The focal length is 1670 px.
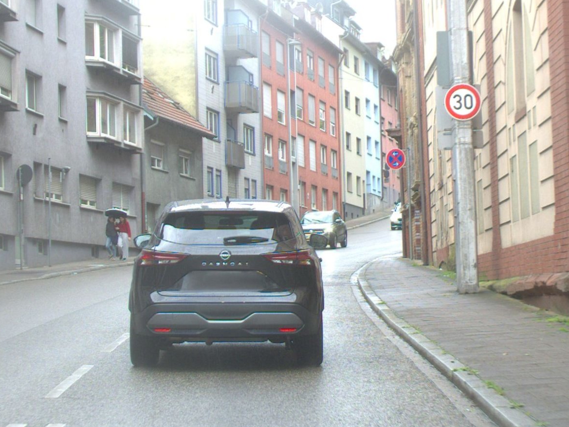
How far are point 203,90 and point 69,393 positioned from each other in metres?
61.4

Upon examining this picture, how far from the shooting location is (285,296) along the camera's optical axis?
14.8m

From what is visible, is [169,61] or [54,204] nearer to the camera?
[54,204]

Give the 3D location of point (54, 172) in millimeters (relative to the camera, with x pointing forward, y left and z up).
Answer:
(54133, 7476, 1318)

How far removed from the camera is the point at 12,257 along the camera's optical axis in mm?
49268

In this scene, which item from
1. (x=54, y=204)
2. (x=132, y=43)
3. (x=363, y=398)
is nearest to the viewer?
(x=363, y=398)

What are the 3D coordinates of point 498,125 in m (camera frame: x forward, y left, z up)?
(27.03, -3.46, 1.42)

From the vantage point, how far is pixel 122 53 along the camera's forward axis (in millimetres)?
61233

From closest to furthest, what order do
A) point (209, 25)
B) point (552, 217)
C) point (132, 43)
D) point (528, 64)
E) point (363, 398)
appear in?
point (363, 398)
point (552, 217)
point (528, 64)
point (132, 43)
point (209, 25)

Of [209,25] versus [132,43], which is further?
[209,25]

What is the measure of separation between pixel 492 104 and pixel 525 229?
254cm

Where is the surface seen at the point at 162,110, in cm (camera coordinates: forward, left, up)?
(6643, 488, 408)

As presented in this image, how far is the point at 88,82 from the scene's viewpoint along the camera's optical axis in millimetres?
57924

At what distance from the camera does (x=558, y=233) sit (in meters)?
21.8

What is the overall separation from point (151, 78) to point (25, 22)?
15740mm

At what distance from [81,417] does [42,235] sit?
1588 inches

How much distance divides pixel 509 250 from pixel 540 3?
530 centimetres

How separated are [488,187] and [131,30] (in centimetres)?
3296

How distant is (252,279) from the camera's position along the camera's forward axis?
47.6 feet

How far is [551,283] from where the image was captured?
2252 centimetres

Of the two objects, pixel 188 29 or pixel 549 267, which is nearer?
pixel 549 267

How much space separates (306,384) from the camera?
14.9m

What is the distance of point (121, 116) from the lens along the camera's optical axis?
61.0 metres
